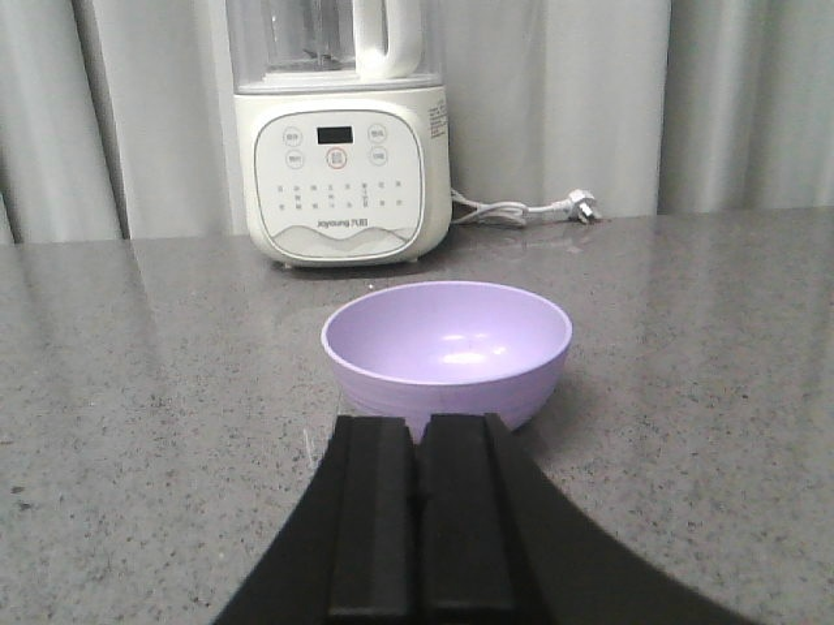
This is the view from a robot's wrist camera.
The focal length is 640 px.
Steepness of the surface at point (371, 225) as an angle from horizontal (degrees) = 87
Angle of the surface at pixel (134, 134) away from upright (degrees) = 1
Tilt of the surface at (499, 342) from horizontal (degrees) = 48
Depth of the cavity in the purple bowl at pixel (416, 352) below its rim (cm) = 4.4
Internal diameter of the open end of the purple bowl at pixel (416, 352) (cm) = 12.9
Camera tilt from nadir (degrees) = 68
